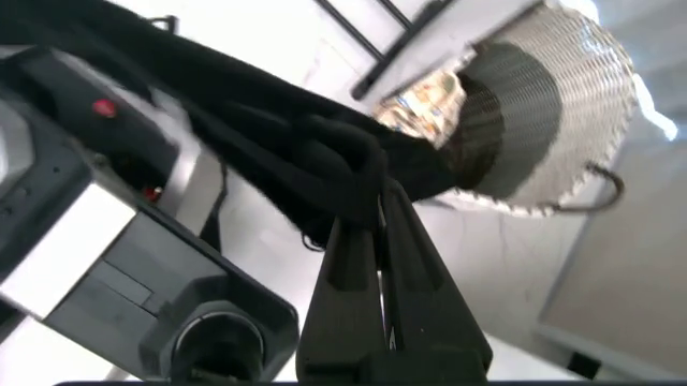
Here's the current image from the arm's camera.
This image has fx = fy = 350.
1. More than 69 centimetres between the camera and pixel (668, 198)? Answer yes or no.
yes
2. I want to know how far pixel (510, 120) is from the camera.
91.8 centimetres, roughly.
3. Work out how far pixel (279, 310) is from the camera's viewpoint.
The depth is 39.5 centimetres.
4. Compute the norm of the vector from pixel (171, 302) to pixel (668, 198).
~141.9 centimetres
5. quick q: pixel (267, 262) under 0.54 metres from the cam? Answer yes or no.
no
